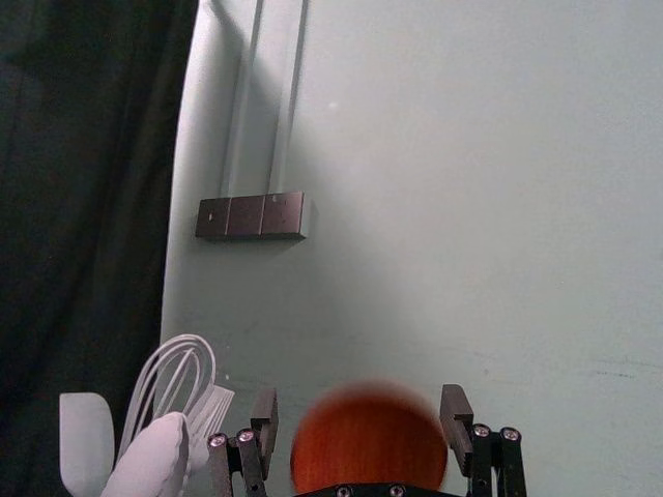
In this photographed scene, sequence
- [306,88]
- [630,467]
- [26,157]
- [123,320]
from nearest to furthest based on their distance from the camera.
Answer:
1. [630,467]
2. [26,157]
3. [123,320]
4. [306,88]

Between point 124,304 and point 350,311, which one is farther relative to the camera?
point 124,304

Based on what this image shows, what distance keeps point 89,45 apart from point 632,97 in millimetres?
1013

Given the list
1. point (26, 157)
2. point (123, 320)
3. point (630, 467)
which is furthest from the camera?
point (123, 320)

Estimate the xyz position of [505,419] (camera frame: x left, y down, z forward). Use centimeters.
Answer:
(-26.9, 26.4, 62.6)

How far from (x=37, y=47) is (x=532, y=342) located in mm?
1015

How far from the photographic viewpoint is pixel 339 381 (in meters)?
0.74

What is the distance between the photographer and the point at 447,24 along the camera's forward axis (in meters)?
0.81

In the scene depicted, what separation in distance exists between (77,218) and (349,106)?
1.958 ft

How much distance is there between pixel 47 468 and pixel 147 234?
47.6 centimetres

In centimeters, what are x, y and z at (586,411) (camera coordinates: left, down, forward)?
(-37.3, 23.6, 58.8)

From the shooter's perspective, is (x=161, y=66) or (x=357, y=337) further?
(x=161, y=66)

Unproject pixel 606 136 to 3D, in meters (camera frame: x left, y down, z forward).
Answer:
(-0.445, -0.183, 0.652)

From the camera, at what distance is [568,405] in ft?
1.96

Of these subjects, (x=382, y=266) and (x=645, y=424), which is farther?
(x=382, y=266)

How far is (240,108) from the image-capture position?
3.216 ft

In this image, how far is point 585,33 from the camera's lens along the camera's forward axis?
69.9cm

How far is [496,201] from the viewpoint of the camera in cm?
70.1

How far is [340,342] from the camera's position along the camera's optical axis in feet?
2.48

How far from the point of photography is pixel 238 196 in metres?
0.92

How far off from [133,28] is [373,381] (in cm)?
91.8

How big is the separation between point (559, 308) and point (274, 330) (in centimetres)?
51.0

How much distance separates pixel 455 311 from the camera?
2.265 ft
